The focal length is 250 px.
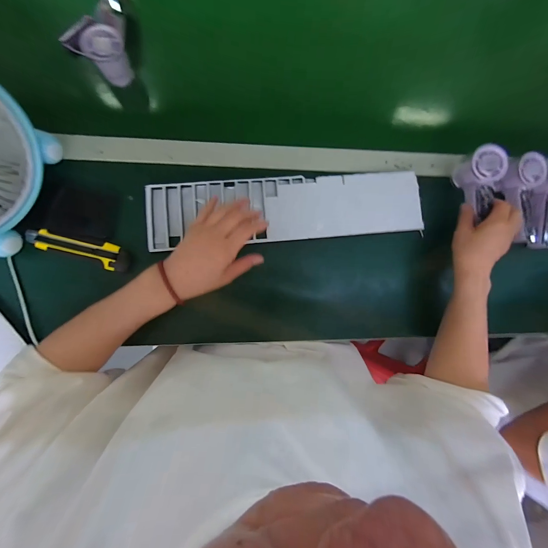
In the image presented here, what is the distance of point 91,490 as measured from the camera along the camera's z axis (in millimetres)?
197

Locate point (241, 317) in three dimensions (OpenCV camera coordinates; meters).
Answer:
(-0.058, 0.079, 0.457)

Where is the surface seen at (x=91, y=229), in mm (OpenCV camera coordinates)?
(-322, -78, 446)

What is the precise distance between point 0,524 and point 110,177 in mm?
414

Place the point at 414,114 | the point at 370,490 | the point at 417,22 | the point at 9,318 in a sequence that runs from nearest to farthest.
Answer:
1. the point at 370,490
2. the point at 9,318
3. the point at 417,22
4. the point at 414,114

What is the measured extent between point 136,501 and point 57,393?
17.3 centimetres

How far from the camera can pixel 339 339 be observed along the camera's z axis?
45.7 cm

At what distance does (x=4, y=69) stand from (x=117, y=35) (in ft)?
1.13

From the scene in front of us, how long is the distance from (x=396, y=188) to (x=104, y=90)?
0.76 metres

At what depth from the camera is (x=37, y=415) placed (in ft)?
0.84

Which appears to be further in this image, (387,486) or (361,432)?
(361,432)

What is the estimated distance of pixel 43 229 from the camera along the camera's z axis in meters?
0.39

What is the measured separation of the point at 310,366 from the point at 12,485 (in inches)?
12.15

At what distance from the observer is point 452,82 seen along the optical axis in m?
0.94

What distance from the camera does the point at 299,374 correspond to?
13.27 inches

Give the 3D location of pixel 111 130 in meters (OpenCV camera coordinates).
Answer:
(-0.441, -0.390, 0.686)

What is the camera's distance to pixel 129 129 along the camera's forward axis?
2.368ft

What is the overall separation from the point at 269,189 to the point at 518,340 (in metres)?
0.71

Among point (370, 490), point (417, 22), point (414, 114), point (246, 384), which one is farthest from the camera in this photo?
point (414, 114)

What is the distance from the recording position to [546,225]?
45.4 centimetres

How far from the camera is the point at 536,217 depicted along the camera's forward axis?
1.506ft

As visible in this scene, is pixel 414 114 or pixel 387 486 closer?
pixel 387 486

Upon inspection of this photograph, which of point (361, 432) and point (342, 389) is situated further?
point (342, 389)
